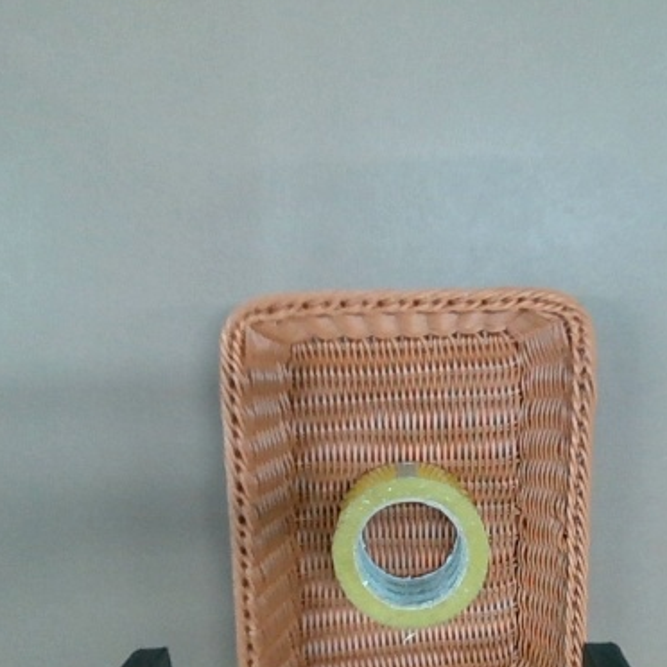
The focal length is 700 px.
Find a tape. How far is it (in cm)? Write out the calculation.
Location: (406, 603)
Opposite edges: (332, 545), (488, 545)
Apparent size = 488 - 332 = 156 px
True size ~ 10.8 cm
Depth = focal length * true size / apparent size = 700 * 10.8 / 156 = 48.5 cm
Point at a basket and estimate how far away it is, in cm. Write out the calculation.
Location: (350, 382)
Opposite edges: (234, 534), (587, 522)
Apparent size = sqrt((587 - 234)**2 + (534 - 522)**2) = 353 px
True size ~ 24.3 cm
Depth = focal length * true size / apparent size = 700 * 24.3 / 353 = 48.2 cm
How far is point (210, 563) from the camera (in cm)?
52.9
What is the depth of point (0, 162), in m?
0.475
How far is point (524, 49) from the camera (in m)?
0.478
